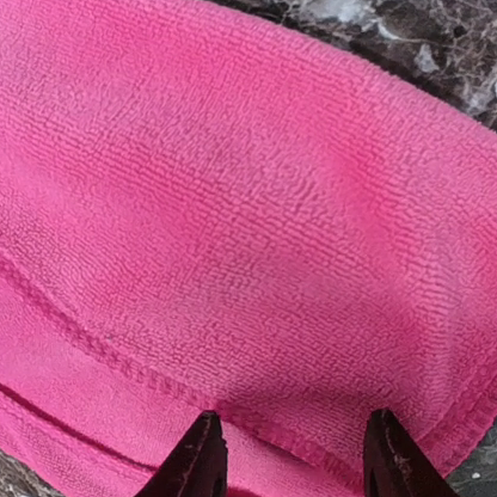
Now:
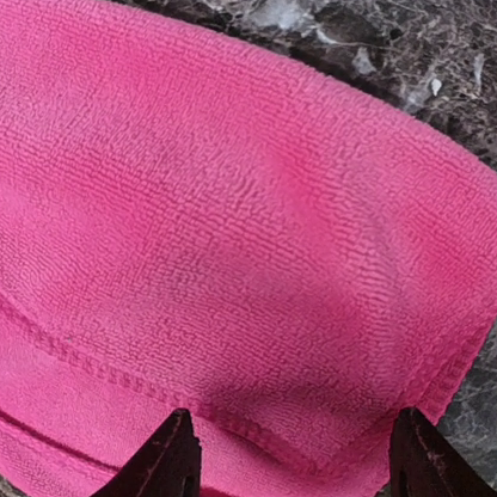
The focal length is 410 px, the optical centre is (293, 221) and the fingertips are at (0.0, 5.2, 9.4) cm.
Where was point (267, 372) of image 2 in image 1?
[318, 378]
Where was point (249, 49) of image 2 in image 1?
[310, 43]
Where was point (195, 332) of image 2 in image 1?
[244, 338]
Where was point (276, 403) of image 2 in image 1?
[323, 411]
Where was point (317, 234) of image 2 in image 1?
[378, 242]
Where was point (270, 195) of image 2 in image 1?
[331, 198]
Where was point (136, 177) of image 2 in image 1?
[189, 175]
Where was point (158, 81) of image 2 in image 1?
[212, 74]
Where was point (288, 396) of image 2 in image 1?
[336, 404]
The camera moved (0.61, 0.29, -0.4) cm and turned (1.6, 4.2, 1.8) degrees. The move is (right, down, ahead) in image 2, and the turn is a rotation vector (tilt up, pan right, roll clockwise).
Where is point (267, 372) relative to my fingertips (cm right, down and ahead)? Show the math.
Match in image 1: (318, 378)
Lens distortion: too large to triangulate
Estimated depth ≈ 9.7 cm
Right of the camera ≈ -0.7 cm
Down from the camera ≈ 3.7 cm
From the fingertips = (right, down, depth) - fingertips = (-0.7, 3.7, 9.7) - (0.0, 5.2, 9.4) = (-0.7, -1.5, 0.3) cm
Between the fingers? maybe
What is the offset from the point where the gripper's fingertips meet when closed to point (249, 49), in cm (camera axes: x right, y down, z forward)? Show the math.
Match in image 1: (310, 43)
Lens distortion: too large to triangulate
Estimated depth ≈ 8.3 cm
Right of the camera ≈ -1.0 cm
Down from the camera ≈ -3.7 cm
From the fingertips = (right, down, depth) - fingertips = (-1.0, -3.7, 8.3) - (0.0, 5.2, 9.4) = (-1.0, -8.9, -1.1) cm
Between the fingers? no
